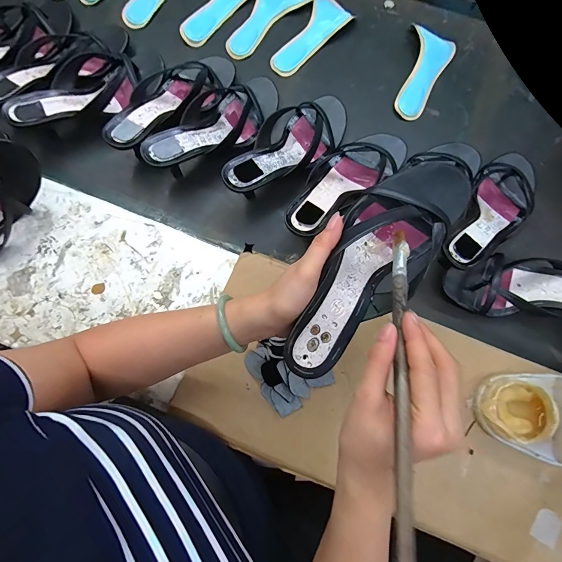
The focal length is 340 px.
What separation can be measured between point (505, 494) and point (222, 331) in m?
0.399

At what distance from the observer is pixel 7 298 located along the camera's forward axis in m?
0.460

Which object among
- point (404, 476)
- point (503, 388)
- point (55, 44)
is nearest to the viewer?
point (404, 476)

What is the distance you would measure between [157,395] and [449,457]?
0.377 metres

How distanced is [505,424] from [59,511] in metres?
0.442

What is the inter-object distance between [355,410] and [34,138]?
2.045 feet

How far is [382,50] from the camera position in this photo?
2.054 ft

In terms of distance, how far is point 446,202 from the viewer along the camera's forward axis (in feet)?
1.155

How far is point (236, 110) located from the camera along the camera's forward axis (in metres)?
0.566

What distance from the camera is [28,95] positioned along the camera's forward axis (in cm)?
50.1

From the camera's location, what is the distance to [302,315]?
303mm

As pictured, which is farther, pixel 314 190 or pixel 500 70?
pixel 500 70

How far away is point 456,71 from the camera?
0.611 metres

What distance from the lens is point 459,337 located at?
1.514 feet

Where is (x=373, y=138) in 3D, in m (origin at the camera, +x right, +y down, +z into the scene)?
(0.153, -0.235, 0.558)

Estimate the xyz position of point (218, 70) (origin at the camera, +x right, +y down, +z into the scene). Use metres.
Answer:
(-0.107, -0.362, 0.580)

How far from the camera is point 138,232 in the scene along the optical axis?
1.585 ft

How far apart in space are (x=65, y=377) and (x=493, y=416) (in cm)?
45.8

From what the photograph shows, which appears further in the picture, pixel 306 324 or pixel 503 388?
pixel 503 388

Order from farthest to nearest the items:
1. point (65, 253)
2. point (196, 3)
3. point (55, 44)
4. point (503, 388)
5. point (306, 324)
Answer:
point (196, 3) → point (55, 44) → point (65, 253) → point (503, 388) → point (306, 324)

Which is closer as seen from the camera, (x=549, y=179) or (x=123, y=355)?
(x=123, y=355)

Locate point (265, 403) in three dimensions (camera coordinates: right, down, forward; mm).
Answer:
(-20, 158, 436)

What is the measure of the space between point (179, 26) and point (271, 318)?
0.606m
